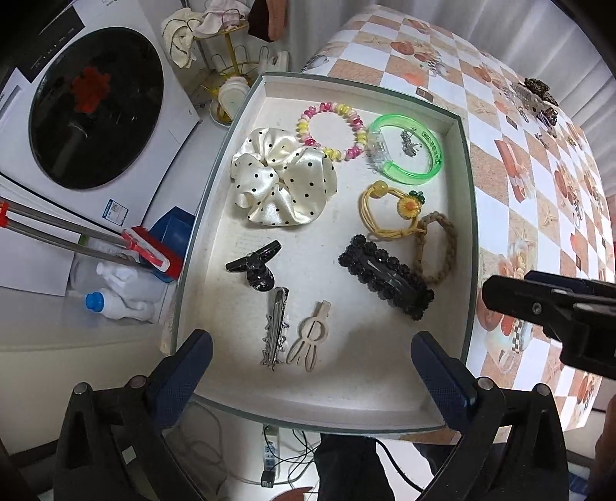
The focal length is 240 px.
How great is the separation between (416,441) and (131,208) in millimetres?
967

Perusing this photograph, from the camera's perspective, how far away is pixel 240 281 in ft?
0.586

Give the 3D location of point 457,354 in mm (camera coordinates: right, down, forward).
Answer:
(113, 70, 147)

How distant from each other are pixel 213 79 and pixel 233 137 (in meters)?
1.231

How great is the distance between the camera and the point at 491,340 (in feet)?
0.573

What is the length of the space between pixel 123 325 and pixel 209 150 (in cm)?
74.0

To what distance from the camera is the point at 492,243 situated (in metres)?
0.191

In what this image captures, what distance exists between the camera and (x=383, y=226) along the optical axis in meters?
0.186

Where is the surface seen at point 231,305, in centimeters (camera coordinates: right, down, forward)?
(-6.2, 3.3, 17.6)

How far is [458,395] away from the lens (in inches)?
2.45

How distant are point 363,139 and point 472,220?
0.120 metres

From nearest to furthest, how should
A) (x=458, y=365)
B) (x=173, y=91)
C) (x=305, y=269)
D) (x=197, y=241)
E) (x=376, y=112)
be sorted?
(x=458, y=365) < (x=197, y=241) < (x=305, y=269) < (x=376, y=112) < (x=173, y=91)

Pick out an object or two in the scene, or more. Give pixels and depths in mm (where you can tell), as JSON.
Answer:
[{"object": "braided tie", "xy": [437, 247]}, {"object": "polka-dot scrunchie", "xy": [281, 180], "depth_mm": 155}, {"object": "bead bracelet", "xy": [331, 128]}, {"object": "silver clip", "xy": [275, 328], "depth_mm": 170}, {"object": "beige rabbit clip", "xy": [310, 339], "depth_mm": 170}, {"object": "washing machine", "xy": [92, 108]}]

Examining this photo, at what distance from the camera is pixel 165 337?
0.180m

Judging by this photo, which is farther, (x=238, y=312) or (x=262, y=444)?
(x=262, y=444)

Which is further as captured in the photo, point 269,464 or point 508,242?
point 269,464

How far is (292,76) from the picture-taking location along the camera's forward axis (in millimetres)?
181

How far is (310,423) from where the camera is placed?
13.8cm
